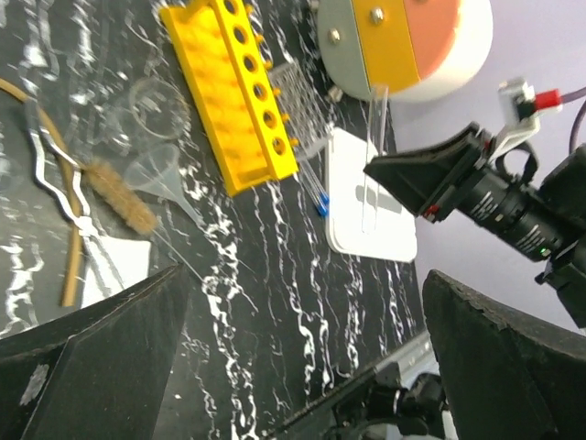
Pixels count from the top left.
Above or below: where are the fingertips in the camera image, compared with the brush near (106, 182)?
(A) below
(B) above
(A) below
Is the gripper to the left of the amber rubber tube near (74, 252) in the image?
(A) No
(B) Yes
(A) No
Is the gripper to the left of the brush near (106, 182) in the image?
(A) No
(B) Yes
(A) No
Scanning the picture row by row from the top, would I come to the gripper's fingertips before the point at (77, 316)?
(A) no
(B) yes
(B) yes
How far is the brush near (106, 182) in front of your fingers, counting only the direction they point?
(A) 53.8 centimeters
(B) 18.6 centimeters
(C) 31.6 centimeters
(B) 18.6 centimeters
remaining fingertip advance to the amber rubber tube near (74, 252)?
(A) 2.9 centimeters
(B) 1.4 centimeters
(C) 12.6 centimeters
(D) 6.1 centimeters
(C) 12.6 centimeters
